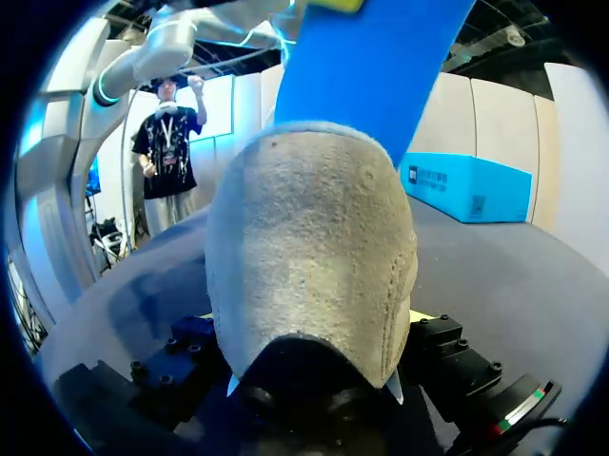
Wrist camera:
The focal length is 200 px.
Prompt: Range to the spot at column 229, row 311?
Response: Around 6 cm

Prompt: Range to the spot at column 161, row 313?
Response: Around 13 cm

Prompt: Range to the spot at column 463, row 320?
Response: Around 12 cm

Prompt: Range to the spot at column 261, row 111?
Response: Around 167 cm

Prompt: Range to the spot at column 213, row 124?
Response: Around 155 cm

